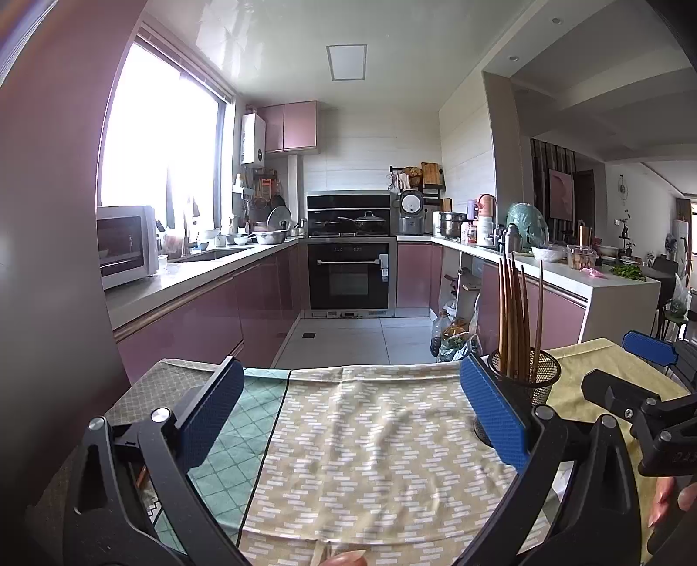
**Question:** I'd like the distance from the camera to the spot at <536, 463>. Give it in meters. Answer in a sentence.
**Answer:** The spot at <536, 463> lies at roughly 0.04 meters from the camera.

**Question:** what is distance of the spot at <552, 203> to the camera
Give it in meters. Answer in a sentence.
**Answer:** In this image, the depth of the spot at <552, 203> is roughly 2.80 meters.

**Question:** From the camera's point of view, is the spot at <301, 85> more than 4 meters away? Answer yes or no.
**Answer:** no

**Question:** The spot at <290, 297> closer than the spot at <382, 180>? Answer yes or no.
**Answer:** yes

**Question:** What's the depth to the spot at <476, 320> (meters)? Answer in a sentence.
**Answer:** The spot at <476, 320> has a depth from the camera of 1.52 meters.

**Question:** Q: distance between the spot at <301, 85> and the spot at <382, 180> (meters)? Answer in a sentence.
**Answer:** In the real scene, the spot at <301, 85> and the spot at <382, 180> are separated by 1.36 meters, point to point.

**Question:** The spot at <476, 320> from the spot at <552, 203>, distance (meters)? Answer in a sentence.
**Answer:** Measured point to point, the spot at <476, 320> and the spot at <552, 203> are 2.69 meters apart.

**Question:** If you measured straight from the spot at <536, 463> to the spot at <503, 475> with a ruler, what would you get (meters)? Answer in a sentence.
**Answer:** From the spot at <536, 463> to the spot at <503, 475> it is 0.24 meters.

